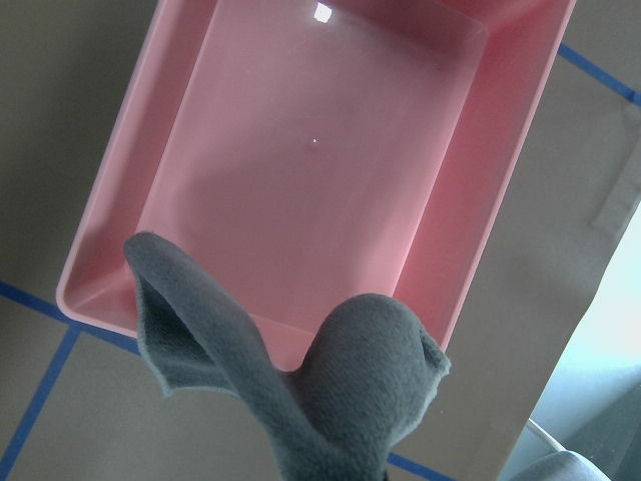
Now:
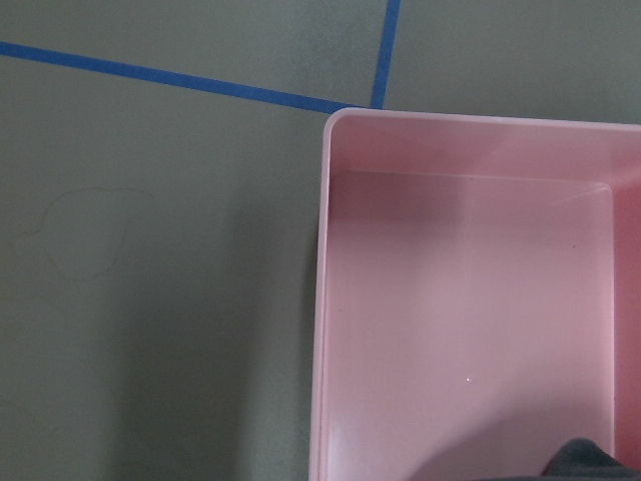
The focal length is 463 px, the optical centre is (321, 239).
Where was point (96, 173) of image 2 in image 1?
out of view
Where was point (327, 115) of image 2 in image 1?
out of view
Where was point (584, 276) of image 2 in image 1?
[439, 95]
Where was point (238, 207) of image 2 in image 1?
out of view
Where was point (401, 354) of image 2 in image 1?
[257, 102]
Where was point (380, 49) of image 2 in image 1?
out of view
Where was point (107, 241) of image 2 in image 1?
out of view
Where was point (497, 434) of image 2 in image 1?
[318, 200]
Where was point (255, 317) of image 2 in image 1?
[134, 20]
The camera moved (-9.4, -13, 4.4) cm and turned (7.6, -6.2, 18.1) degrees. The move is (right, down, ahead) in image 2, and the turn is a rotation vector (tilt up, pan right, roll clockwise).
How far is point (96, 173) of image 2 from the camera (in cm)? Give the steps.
In image 1: out of view, so can't triangulate
Depth: about 34.7 cm
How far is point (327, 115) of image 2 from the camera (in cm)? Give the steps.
In image 1: out of view, so can't triangulate
Depth: about 35.8 cm
